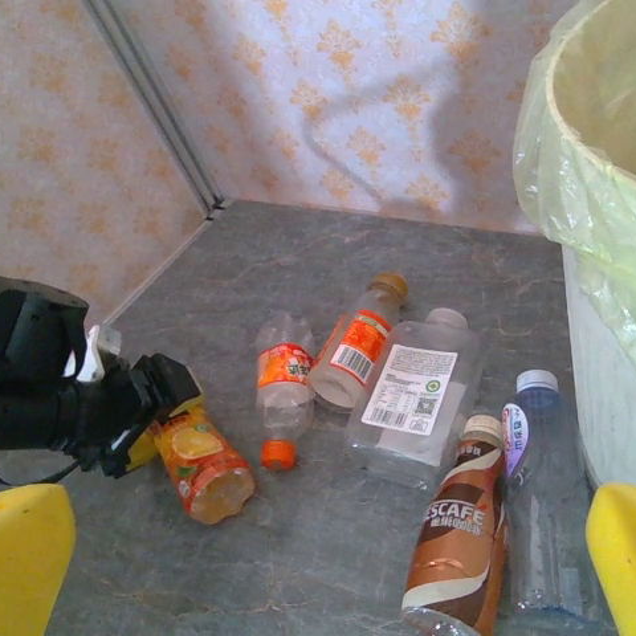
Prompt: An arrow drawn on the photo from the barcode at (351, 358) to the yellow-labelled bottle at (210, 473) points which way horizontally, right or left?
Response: left

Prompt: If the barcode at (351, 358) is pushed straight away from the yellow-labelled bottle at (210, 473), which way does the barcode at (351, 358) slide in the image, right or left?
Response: right

